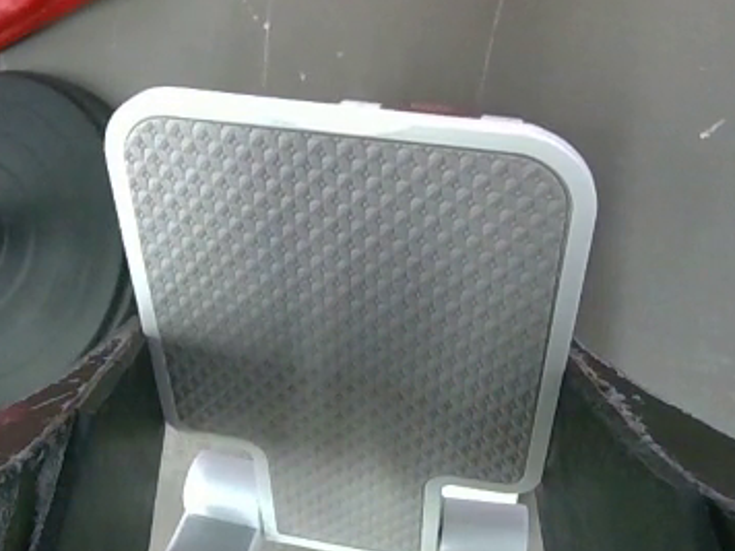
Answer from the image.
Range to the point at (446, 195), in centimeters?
~10.2 centimeters.
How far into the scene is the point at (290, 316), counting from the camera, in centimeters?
~12.1 centimeters.
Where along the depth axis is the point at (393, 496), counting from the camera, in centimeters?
~14.1 centimeters.
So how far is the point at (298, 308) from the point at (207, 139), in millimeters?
~29 millimeters.
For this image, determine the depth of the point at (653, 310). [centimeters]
~21.1 centimeters.
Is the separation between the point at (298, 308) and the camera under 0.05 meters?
Nope.
